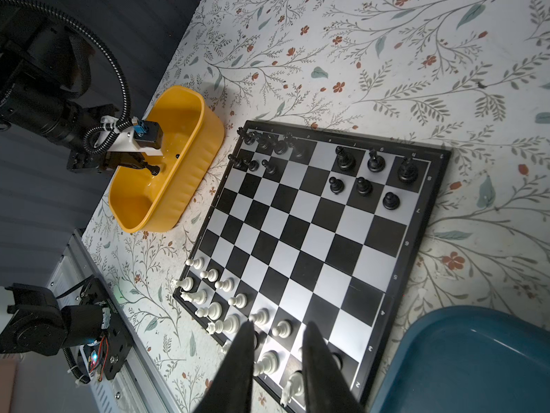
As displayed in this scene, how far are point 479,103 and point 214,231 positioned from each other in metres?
0.35

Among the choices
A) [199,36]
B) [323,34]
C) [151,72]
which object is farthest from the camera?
[151,72]

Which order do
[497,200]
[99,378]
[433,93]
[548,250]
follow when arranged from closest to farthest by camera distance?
[548,250] < [497,200] < [433,93] < [99,378]

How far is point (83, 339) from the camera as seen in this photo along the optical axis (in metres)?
0.41

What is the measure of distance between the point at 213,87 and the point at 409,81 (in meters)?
0.37

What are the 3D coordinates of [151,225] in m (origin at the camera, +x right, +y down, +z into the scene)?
(-0.201, 0.029, 0.386)

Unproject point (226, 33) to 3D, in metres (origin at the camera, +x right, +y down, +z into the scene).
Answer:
(-0.106, -0.355, 0.507)

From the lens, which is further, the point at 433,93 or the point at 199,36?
the point at 199,36

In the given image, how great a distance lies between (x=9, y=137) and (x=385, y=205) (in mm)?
723

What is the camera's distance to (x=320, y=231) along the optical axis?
26.6 centimetres

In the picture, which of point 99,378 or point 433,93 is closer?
point 433,93

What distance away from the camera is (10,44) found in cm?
25.4

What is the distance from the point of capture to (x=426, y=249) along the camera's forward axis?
0.22 metres

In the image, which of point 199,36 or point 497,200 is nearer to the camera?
point 497,200

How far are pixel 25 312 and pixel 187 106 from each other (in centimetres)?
38.9

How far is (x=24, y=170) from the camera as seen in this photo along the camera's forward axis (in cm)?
52.7

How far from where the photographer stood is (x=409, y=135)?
258 mm

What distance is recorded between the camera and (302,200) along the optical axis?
11.39 inches

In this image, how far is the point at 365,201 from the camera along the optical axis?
25.0 cm

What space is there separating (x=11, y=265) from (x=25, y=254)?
33 mm

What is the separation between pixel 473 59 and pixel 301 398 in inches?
14.77

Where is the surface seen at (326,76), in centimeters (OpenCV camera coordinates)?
(7.6, -17.9, 33.8)

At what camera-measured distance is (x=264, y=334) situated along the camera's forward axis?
26.9cm
